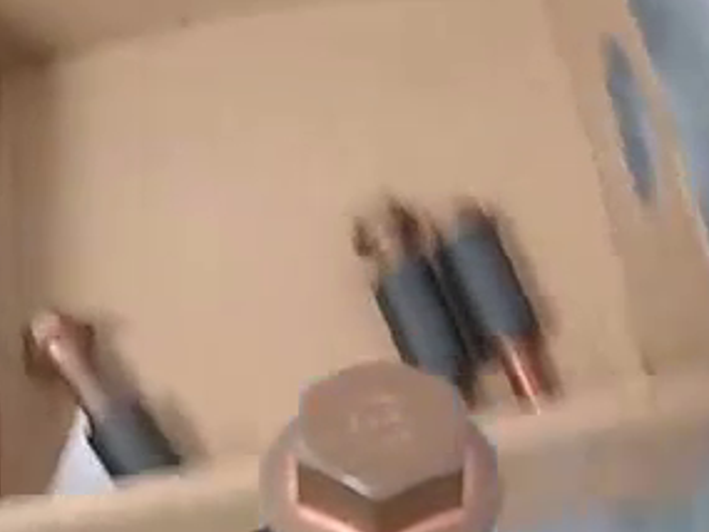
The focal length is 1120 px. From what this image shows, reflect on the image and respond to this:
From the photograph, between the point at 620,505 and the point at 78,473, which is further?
the point at 78,473

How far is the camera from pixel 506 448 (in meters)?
0.237

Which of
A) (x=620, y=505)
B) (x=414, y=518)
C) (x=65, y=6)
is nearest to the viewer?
(x=414, y=518)

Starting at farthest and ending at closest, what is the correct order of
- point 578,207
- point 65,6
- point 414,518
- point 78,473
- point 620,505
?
point 65,6
point 578,207
point 78,473
point 620,505
point 414,518

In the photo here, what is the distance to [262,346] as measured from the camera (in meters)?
0.327

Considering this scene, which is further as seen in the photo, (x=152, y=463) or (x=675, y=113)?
(x=675, y=113)

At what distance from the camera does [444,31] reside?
37.5 cm

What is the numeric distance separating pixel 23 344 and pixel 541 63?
0.181 m

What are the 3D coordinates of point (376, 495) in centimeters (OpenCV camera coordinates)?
(0.2, 2.1, 9.9)

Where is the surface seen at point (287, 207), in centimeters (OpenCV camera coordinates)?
(-2.0, -1.8, 35.0)

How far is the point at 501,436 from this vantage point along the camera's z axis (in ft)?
0.764

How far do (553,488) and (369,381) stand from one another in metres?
0.170

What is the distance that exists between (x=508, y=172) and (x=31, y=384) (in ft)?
0.506

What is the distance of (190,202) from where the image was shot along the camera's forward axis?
355mm

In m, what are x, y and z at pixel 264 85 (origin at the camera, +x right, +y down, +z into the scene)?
(-0.029, -0.058, 0.374)

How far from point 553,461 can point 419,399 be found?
15.1 centimetres

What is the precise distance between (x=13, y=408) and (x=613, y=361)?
0.170 meters

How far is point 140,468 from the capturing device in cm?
29.6

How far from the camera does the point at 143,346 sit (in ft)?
1.088

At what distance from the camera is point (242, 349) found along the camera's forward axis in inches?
12.87

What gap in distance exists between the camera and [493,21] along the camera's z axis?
14.75 inches

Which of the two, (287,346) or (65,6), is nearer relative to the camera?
(287,346)
